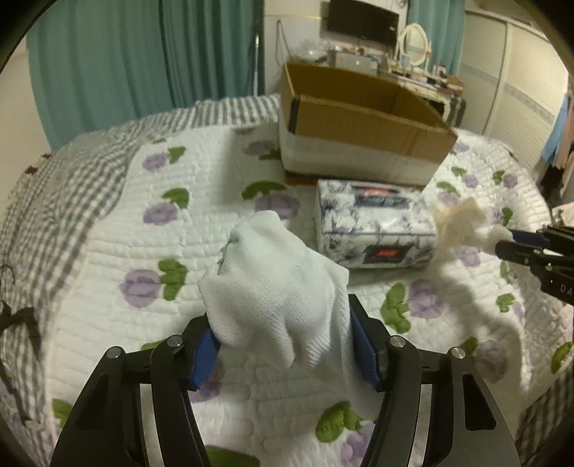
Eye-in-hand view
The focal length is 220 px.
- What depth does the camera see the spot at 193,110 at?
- 432 millimetres or so.
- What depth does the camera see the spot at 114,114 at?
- 808 millimetres or so.
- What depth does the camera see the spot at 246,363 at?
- 145 millimetres or so.
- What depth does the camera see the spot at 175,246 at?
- 204 millimetres or so.
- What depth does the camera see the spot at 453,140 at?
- 194 millimetres or so.
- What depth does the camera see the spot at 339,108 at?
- 173 millimetres or so.
